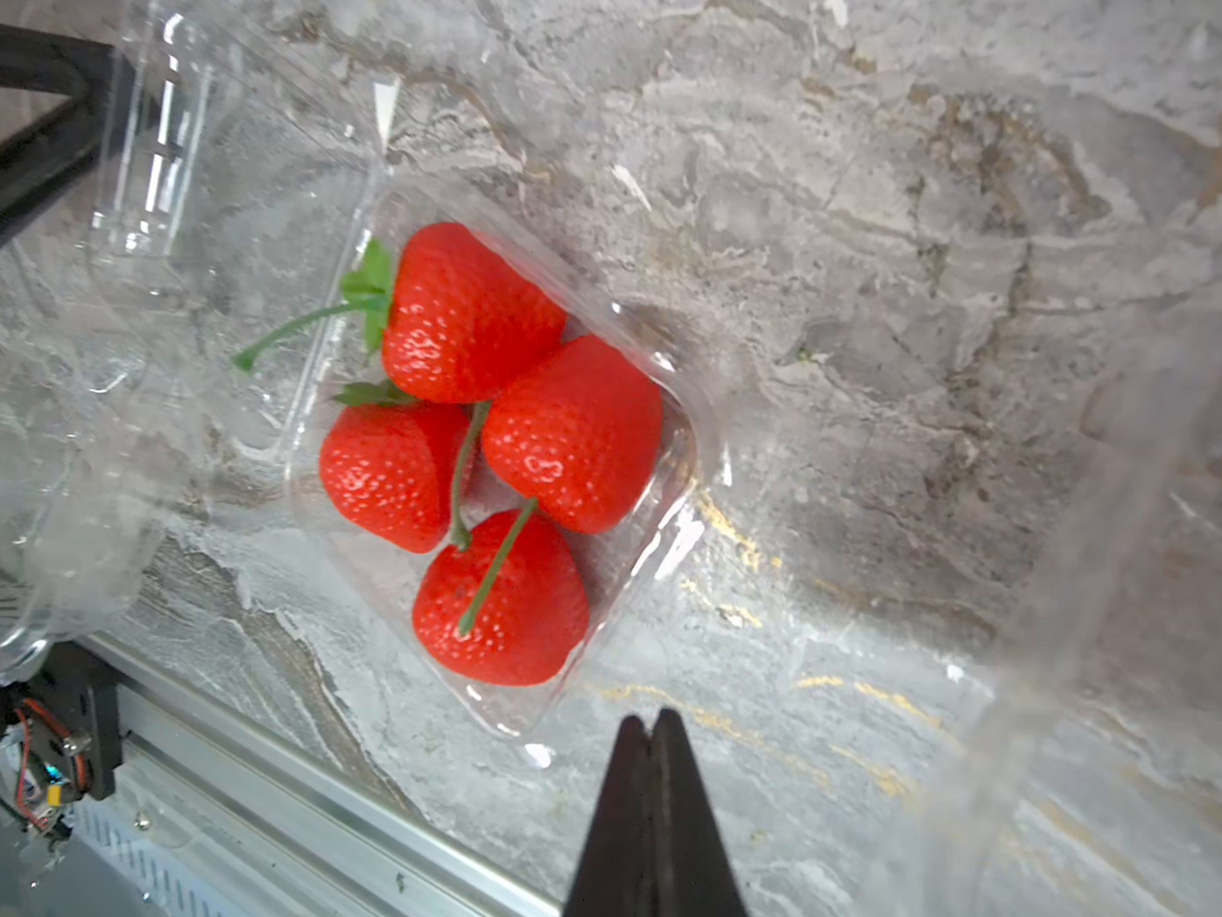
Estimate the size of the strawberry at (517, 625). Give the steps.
Real size ≈ 3.9 cm
Endpoints: (465, 551), (553, 676)
Size in the image = √((553 − 465)² + (676 − 551)²) = 153 px
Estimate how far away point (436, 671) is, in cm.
19.7
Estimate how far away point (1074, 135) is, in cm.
10.7
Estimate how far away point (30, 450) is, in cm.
30.0
